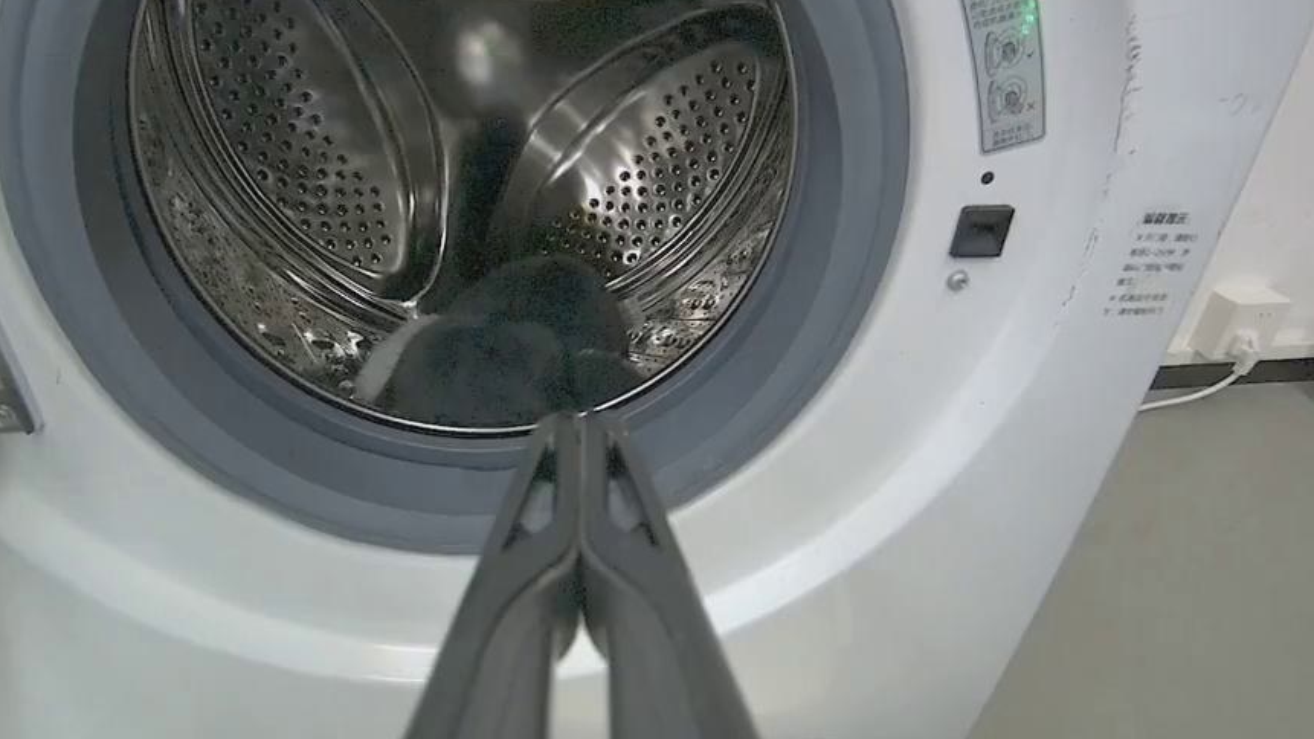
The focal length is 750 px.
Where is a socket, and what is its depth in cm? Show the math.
Location: (1247, 306)
Edges: (1222, 359), (1258, 283)
Size in the image = √((1258 - 1222)² + (359 - 283)²) = 84 px
True size ≈ 10.9 cm
Distance = focal length · true size / size in the image = 750 · 10.9 / 84 = 97.3 cm
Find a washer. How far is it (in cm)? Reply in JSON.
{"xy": [982, 41], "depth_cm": 26.1}
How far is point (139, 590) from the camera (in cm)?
36.3
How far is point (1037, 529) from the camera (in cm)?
37.7
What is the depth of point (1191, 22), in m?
0.243
